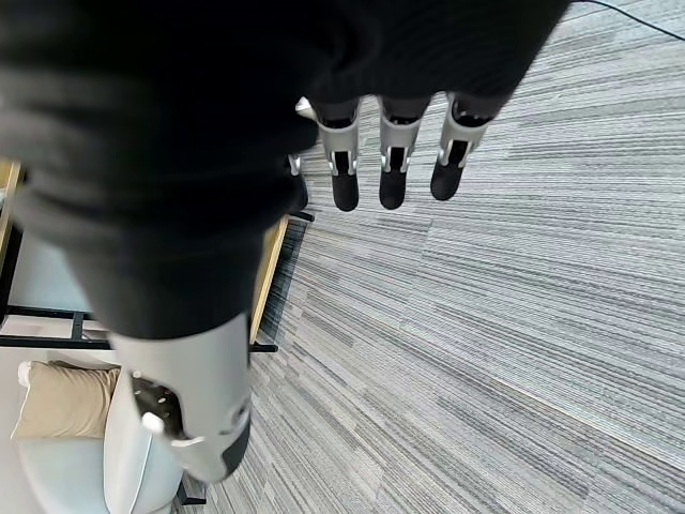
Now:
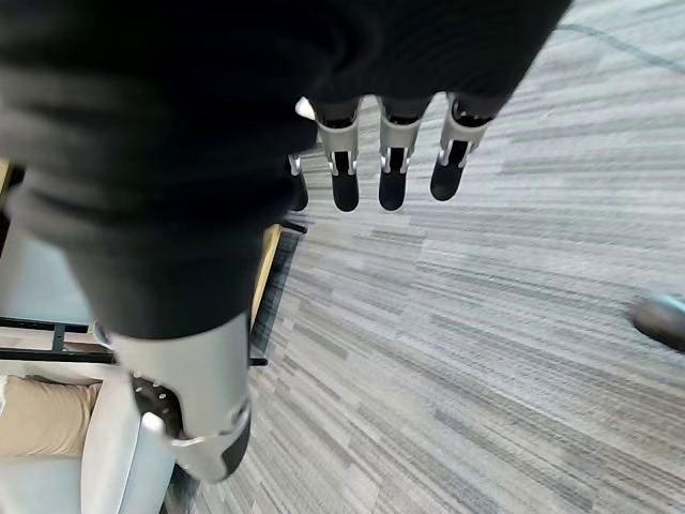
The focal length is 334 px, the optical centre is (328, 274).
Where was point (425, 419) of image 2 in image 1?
[428, 405]
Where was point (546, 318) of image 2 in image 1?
[549, 308]
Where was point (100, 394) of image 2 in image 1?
[119, 379]
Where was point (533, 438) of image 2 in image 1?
[533, 426]
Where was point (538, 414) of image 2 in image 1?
[538, 403]
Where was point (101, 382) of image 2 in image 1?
[119, 367]
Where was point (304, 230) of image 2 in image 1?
[311, 218]
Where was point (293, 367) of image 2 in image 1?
[302, 354]
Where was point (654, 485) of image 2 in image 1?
[652, 475]
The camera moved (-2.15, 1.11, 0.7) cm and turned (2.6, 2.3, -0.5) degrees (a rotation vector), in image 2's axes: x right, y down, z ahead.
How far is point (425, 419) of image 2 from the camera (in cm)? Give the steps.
Same point in image 1: (428, 405)
Lens distortion: small
Without the rotation = (428, 405) rotated by (-2.6, -2.3, 0.5) degrees = (414, 422)
Parallax in x = 414 - 425 = -11 px
Pixels from centre = 414 - 328 = 86 px
Depth = (focal length * move right - pixels from centre * move ahead) / parallax = (334 * (-2.15) - 86 * 0.7) / (-11) = (-718.1 - 60.2) / (-11) = -778.3 / (-11) = 70.8 cm
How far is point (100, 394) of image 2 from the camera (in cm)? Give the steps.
Same point in image 1: (119, 379)
Lens distortion: small
Without the rotation = (119, 379) rotated by (-2.6, -2.3, 0.5) degrees = (95, 397)
Parallax in x = 95 - 100 = -5 px, too small to triangulate
Estimated depth ~ 142.1 cm
